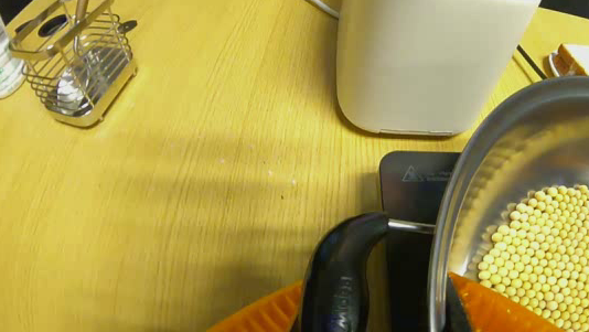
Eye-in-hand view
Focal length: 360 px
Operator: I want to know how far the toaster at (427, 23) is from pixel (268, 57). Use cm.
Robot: roughly 21.1 centimetres
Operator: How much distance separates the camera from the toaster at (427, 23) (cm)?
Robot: roughly 18.3 centimetres
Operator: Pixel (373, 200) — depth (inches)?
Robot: roughly 10.5 inches
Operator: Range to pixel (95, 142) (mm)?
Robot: roughly 301 millimetres
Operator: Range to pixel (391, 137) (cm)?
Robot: roughly 30.0 centimetres
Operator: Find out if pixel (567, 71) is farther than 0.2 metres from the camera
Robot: yes
